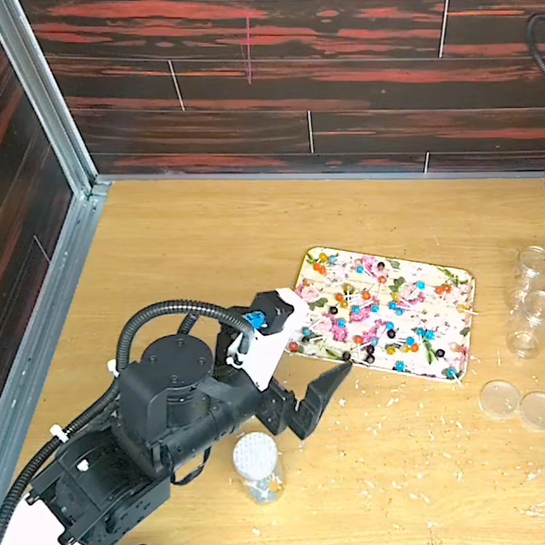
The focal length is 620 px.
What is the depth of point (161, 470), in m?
0.51
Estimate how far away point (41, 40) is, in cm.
102.5
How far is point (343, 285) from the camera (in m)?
1.05
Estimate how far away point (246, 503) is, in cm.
84.0
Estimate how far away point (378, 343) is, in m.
0.98
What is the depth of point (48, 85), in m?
1.07
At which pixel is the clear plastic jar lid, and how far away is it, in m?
(499, 398), 0.934 m
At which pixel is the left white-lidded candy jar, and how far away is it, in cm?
(256, 457), 76.3 cm
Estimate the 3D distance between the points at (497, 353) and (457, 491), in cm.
22.5
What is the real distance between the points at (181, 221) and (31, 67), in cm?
35.7
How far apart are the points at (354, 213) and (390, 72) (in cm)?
26.8
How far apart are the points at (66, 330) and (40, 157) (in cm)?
32.7
